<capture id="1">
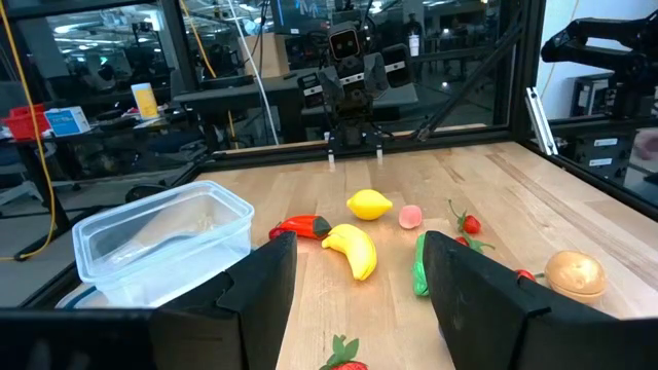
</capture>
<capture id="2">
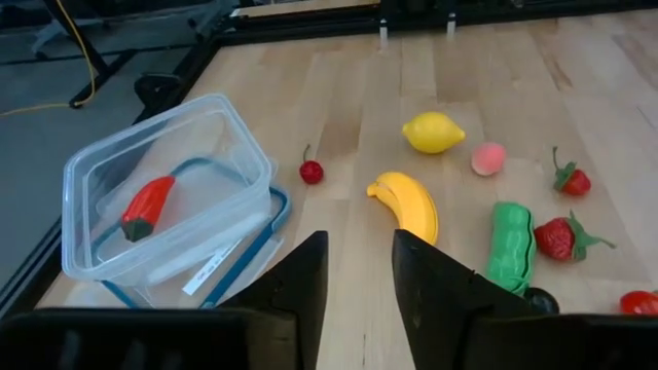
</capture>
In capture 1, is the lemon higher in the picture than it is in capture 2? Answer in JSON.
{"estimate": "no"}
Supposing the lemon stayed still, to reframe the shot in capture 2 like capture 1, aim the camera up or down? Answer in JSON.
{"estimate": "up"}
